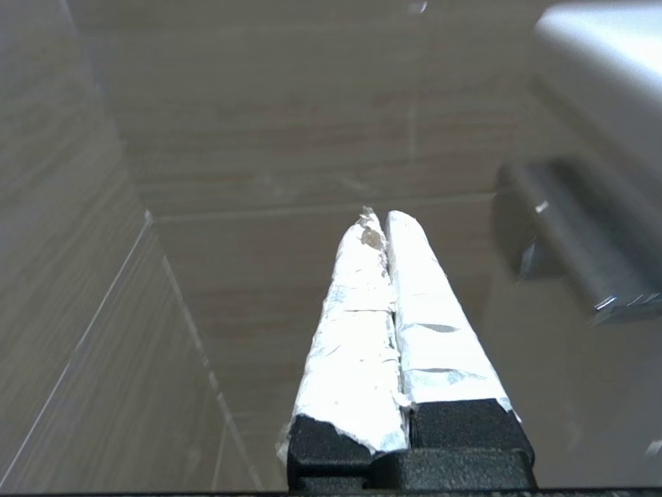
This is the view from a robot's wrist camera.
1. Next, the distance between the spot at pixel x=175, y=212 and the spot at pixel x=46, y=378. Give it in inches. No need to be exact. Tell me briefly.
7 inches
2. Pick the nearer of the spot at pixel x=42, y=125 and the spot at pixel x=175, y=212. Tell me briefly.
Closer: the spot at pixel x=42, y=125
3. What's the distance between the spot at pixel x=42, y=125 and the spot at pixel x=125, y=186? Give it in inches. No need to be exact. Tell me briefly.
Straight line: 4 inches.
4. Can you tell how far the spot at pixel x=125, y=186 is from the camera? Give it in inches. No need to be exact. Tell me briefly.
I'd estimate 15 inches.
